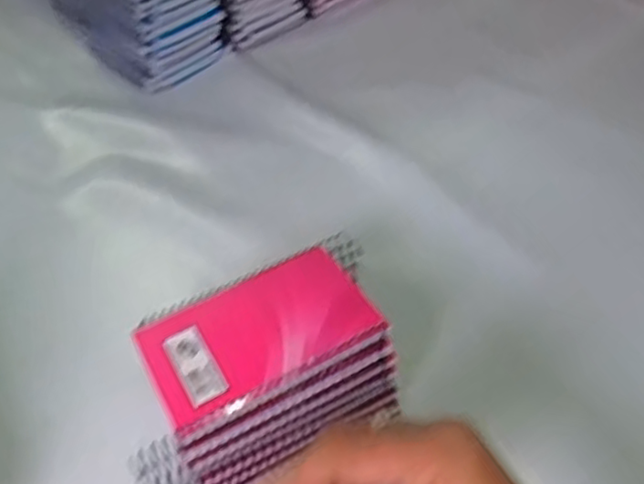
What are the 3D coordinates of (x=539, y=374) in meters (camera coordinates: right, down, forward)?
(0.145, 0.088, 0.437)

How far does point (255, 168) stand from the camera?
599 millimetres

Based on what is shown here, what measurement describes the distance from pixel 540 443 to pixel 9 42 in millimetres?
742

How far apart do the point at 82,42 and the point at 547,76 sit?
0.529 meters

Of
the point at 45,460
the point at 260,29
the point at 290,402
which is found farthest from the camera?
the point at 260,29

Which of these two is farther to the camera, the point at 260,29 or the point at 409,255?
the point at 260,29

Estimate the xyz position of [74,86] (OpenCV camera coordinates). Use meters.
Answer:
(-0.270, -0.170, 0.716)

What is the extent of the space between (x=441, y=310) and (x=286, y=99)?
29.1 cm

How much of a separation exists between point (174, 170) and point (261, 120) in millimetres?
99

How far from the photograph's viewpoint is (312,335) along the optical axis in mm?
373

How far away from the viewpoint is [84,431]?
432mm

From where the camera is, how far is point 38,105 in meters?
0.693

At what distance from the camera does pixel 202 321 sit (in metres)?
0.386

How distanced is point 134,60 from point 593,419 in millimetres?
540

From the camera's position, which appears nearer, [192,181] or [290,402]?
[290,402]

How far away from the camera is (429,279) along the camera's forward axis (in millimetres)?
501

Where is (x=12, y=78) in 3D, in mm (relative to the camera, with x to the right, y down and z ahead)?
(-345, -182, 732)

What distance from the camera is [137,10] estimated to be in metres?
0.637

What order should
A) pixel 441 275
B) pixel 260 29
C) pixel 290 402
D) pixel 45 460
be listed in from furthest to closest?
pixel 260 29
pixel 441 275
pixel 45 460
pixel 290 402

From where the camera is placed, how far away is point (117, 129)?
662mm

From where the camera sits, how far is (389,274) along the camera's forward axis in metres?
0.507

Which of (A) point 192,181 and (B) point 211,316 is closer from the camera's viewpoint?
(B) point 211,316

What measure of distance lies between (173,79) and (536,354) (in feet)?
1.544
